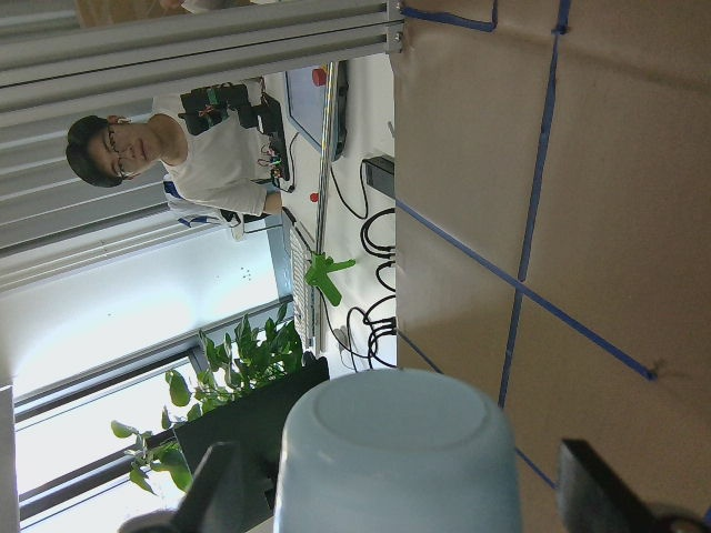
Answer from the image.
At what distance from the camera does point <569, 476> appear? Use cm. It's 13.5 cm away.
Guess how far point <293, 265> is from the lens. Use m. Close to 1.413 m.
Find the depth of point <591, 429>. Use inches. Around 20.9 in.
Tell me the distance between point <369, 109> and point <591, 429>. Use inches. Close to 22.6 in.
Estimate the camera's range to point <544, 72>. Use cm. That's 43.5 cm.
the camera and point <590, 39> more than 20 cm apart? yep
